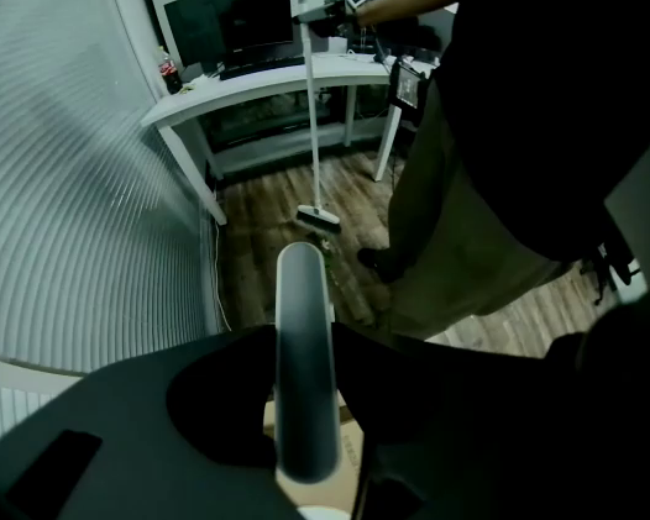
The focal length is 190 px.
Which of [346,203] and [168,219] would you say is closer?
[168,219]

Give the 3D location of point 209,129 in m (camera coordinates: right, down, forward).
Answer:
(-1.114, -1.276, 1.344)

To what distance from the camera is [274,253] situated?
100.1cm

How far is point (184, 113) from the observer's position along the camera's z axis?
0.451 meters

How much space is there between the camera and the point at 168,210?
633 mm

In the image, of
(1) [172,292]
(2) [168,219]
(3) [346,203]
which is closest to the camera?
(1) [172,292]

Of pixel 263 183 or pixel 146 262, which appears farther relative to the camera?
pixel 263 183

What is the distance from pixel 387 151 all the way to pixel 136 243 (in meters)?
1.369

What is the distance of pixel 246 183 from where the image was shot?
122.8 centimetres

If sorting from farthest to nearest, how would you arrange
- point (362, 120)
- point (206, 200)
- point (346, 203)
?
point (362, 120)
point (346, 203)
point (206, 200)

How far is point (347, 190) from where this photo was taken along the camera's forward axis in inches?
48.58

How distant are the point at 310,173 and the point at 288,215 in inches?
16.80

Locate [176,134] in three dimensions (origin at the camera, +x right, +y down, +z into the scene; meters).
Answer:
(-0.601, -0.508, 0.512)

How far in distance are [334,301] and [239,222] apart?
2.455 feet

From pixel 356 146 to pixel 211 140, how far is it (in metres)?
1.395

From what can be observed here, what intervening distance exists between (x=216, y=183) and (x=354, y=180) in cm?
105.8

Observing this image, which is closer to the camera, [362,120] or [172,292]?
[172,292]

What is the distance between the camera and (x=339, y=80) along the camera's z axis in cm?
58.1

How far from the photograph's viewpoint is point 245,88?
479 mm

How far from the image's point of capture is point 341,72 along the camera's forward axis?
1.793ft

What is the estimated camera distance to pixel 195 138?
92.4 cm

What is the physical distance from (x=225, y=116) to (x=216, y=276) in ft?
5.083

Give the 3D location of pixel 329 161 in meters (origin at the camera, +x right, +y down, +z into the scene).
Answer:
(0.048, -0.791, 1.369)
